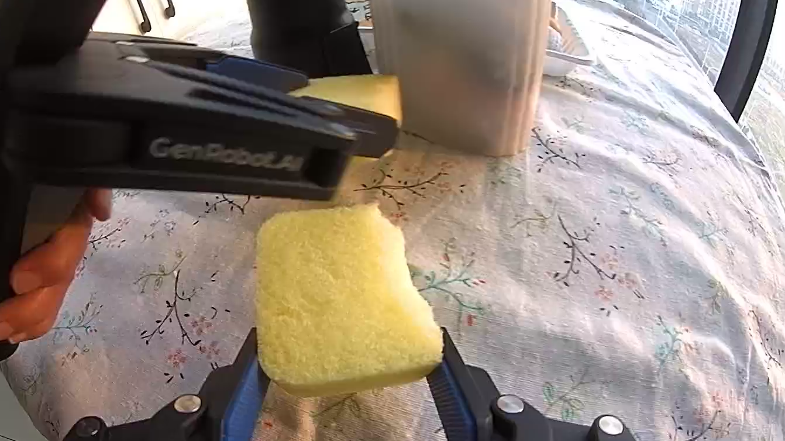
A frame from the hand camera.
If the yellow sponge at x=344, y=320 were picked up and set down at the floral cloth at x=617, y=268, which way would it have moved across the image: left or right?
right
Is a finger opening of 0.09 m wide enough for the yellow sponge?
yep
